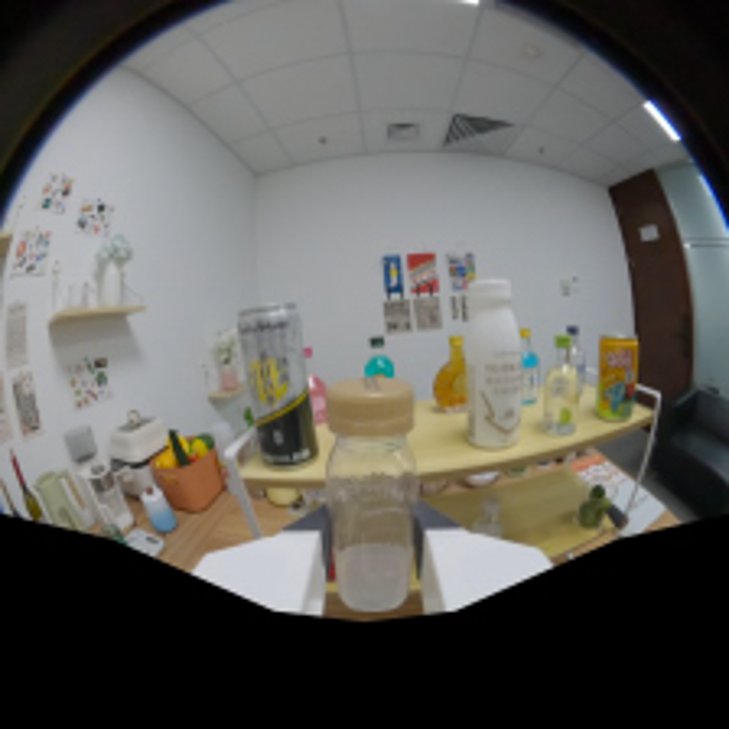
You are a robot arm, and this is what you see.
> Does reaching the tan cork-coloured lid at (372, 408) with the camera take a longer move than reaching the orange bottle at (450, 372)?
no
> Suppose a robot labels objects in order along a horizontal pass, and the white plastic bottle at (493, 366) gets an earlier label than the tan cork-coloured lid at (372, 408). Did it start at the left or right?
right
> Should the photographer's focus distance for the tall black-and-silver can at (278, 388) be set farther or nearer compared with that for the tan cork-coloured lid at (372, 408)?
farther
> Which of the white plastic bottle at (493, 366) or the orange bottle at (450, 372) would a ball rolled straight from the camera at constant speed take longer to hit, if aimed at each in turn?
the orange bottle
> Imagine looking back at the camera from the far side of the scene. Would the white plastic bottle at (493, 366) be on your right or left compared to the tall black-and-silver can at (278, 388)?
left
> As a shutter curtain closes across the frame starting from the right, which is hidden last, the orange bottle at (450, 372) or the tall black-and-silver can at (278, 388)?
the tall black-and-silver can
